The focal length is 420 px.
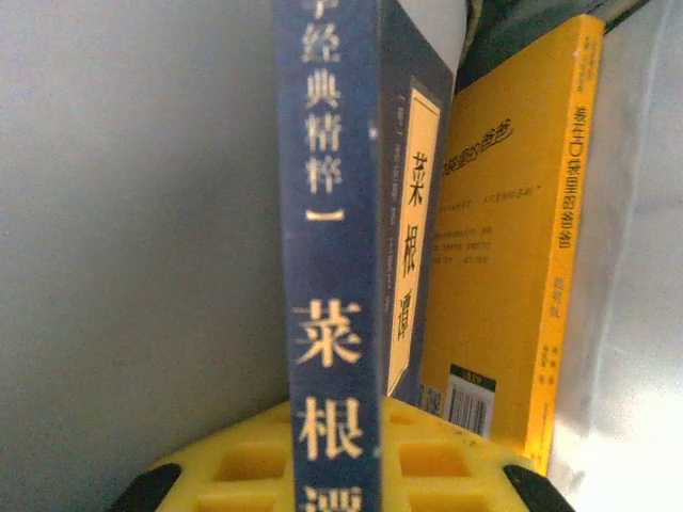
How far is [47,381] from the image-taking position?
56 millimetres

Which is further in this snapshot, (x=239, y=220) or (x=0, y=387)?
(x=239, y=220)

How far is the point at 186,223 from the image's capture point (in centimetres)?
7.2

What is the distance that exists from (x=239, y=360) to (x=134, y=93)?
5.2cm

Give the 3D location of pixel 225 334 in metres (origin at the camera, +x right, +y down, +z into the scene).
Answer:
(-0.023, 0.015, 0.082)

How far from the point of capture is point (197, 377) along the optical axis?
0.078 m

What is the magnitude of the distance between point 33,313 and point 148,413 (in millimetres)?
27

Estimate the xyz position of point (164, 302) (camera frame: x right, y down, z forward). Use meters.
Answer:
(-0.030, 0.007, 0.071)

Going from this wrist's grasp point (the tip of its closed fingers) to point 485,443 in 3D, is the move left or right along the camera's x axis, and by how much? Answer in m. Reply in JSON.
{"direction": "right", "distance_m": 0.023}

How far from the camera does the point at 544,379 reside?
0.154 metres

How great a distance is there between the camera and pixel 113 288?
0.063 metres

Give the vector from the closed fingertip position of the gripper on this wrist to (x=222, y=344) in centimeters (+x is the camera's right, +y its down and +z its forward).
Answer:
(-2.4, -1.9, -1.1)

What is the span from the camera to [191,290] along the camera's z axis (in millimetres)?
74

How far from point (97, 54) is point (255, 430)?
0.063 meters

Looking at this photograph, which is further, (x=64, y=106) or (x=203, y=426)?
(x=203, y=426)

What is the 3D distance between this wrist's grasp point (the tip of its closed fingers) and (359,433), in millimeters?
43

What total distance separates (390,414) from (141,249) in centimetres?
5.4

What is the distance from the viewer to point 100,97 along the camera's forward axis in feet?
0.187

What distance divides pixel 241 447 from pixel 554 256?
0.430ft

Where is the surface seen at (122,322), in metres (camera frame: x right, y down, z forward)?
(-0.034, 0.010, 0.064)

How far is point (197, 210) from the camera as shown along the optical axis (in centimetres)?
7.4

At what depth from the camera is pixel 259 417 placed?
80 millimetres

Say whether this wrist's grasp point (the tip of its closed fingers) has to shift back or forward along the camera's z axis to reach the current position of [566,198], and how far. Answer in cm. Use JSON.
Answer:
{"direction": "forward", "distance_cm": 6.1}

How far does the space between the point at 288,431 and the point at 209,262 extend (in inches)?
1.32

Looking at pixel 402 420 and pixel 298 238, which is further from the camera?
pixel 402 420
